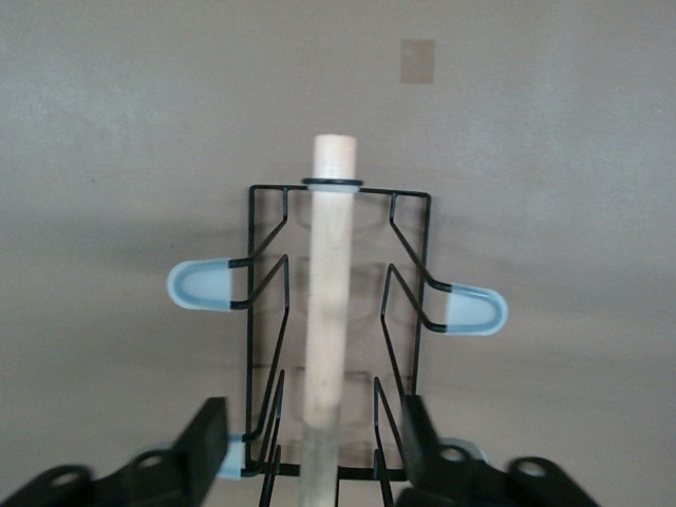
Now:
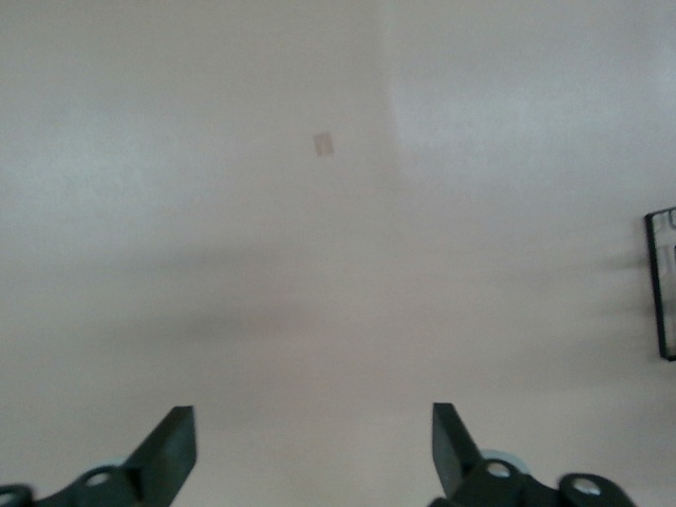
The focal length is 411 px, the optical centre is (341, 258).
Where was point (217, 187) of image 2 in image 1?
[193, 98]
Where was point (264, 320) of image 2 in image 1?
[229, 368]
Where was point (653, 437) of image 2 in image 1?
out of view
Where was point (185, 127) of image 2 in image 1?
out of view
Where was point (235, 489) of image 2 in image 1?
out of view
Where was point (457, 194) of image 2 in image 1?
[642, 214]
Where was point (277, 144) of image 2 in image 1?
[329, 40]
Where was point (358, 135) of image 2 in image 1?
[488, 59]
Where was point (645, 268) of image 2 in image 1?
out of view
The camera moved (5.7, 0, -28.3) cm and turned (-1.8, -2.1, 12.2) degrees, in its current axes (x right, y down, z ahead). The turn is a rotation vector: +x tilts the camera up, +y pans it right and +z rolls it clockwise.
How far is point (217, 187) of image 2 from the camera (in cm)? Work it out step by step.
Same point in image 1: (193, 98)
Lens distortion: small
With the camera's turn undone = (193, 98) rotated by (1.8, 2.1, -12.2) degrees = (177, 119)
Disparity in y = 119 - 187 = -68 px
Pixels from centre = 119 - 258 = -139 px
Depth = (focal length · move down - pixels from centre · move ahead) / disparity = (411 · 0 - (-139) · (-28.3)) / (-68) = (0 - 3933.7) / (-68) = -3933.7 / (-68) = 57.8 cm
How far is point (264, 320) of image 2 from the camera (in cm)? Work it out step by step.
Same point in image 1: (229, 368)
Lens distortion: small
With the camera's turn undone = (229, 368) rotated by (1.8, 2.1, -12.2) degrees = (270, 373)
Disparity in y = 373 - 320 = 53 px
Pixels from centre = 373 - 258 = 115 px
Depth = (focal length · move down - pixels from centre · move ahead) / disparity = (411 · 0 - 115 · (-28.3)) / 53 = (0 - (-3254.5)) / 53 = 3254.5 / 53 = 61.4 cm
